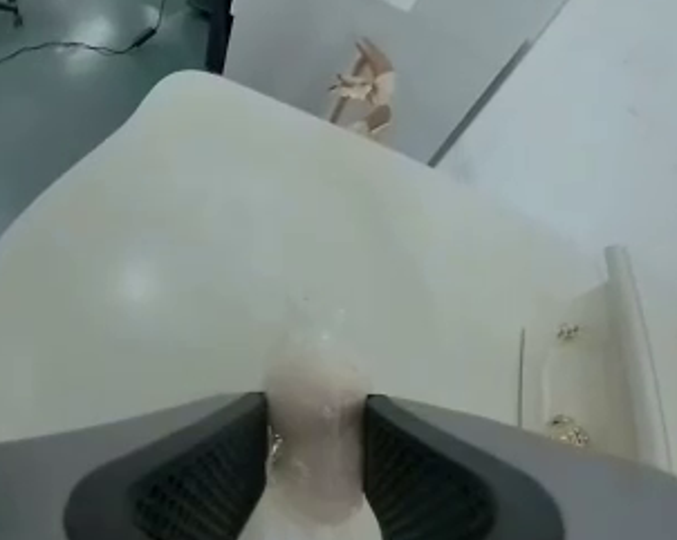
Question: Camera-to-spot at 66,68 range?
1) 109.2 centimeters
2) 250.6 centimeters
3) 72.1 centimeters
4) 165.4 centimeters
Answer: 1

Question: Please give distance of the cream dressing table at pixel 162,231 from the spot at 586,308.
1) 25.1 centimeters
2) 13.7 centimeters
3) 7.5 centimeters
4) 46.1 centimeters
Answer: 1

Question: distance from camera to the spot at 586,308?
1) 69.2 centimeters
2) 35.8 centimeters
3) 133.9 centimeters
4) 18.5 centimeters
Answer: 4

